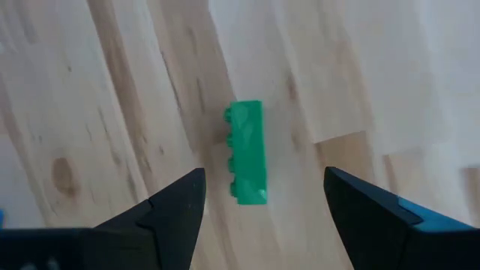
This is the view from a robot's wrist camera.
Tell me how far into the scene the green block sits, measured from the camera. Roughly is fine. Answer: Approximately 6 inches.
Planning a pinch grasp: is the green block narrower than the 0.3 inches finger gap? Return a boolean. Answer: False
